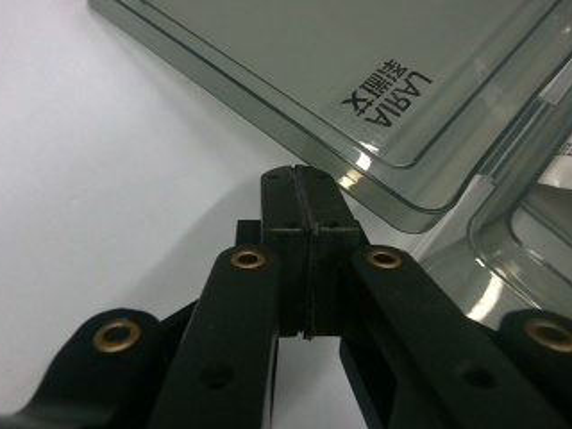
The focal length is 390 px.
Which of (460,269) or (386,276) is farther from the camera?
(460,269)

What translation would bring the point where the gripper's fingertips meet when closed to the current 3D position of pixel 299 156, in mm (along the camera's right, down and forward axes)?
(5, -12, 6)

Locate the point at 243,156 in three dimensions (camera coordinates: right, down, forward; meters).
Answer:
(-0.013, -0.018, 0.119)

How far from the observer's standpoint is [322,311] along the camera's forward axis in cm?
8.8

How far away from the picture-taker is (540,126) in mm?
136

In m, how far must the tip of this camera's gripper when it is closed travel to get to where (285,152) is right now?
0.02

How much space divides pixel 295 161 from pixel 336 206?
0.101 ft

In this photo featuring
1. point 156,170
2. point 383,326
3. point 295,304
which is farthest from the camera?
point 156,170

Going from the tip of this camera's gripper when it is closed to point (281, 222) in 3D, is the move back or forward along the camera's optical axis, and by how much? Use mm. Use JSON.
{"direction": "back", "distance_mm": 23}

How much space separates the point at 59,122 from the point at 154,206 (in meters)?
0.04

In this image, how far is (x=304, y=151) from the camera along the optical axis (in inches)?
4.36

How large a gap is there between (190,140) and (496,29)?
12.7 cm

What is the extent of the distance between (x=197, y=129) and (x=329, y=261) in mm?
63

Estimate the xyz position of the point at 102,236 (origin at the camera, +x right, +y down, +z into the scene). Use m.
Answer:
(-0.049, 0.006, 0.102)

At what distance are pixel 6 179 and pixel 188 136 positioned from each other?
52mm

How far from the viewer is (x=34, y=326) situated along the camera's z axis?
0.297ft

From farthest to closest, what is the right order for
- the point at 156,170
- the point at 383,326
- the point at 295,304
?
the point at 156,170 → the point at 295,304 → the point at 383,326

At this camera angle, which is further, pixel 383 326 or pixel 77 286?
pixel 77 286

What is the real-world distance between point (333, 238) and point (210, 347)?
0.123 feet

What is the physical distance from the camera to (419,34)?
14.6 cm

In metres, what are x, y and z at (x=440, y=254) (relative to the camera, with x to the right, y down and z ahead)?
(0.046, 0.012, 0.117)

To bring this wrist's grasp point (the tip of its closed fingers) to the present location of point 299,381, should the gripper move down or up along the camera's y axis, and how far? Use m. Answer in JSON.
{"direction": "down", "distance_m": 0.047}

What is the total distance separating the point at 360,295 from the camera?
74 mm

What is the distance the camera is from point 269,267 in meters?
0.07

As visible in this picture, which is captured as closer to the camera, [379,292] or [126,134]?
[379,292]

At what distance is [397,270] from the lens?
2.96 inches

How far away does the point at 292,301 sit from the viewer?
87mm
